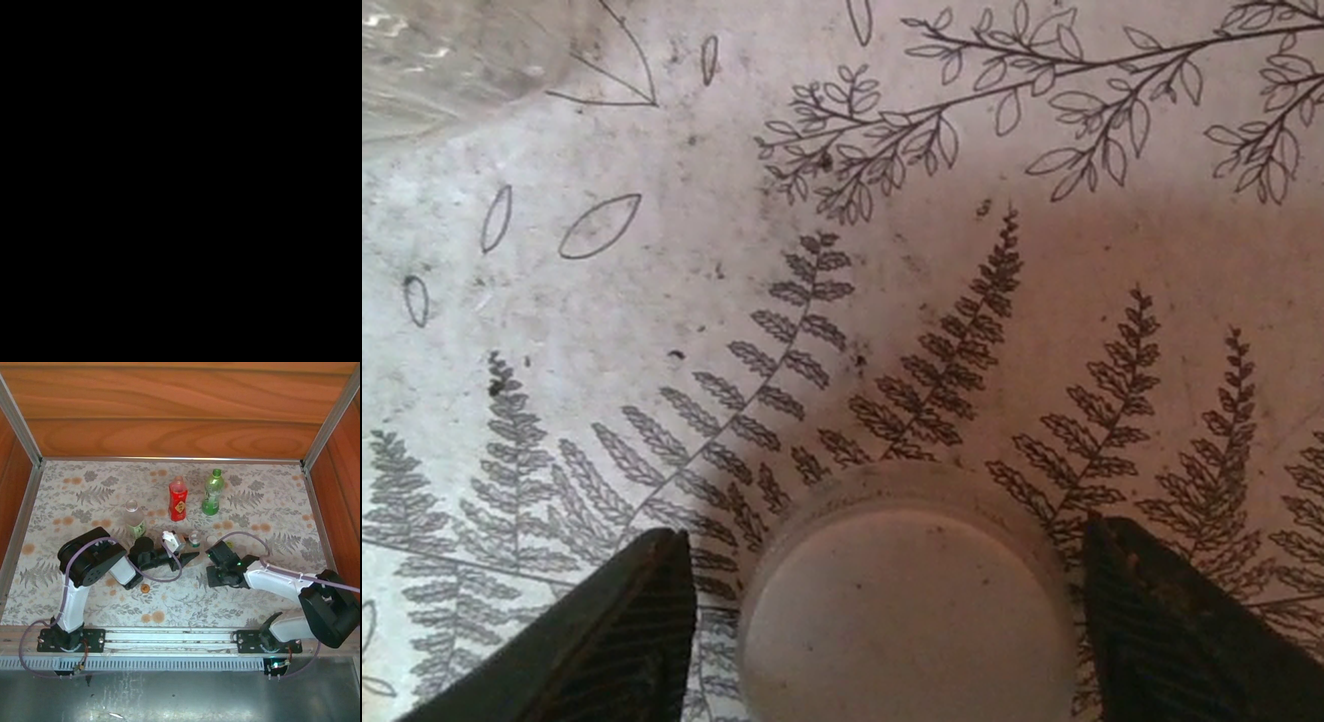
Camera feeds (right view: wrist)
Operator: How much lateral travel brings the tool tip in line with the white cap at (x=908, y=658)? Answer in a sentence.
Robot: My estimate is 0.002 m to the right.
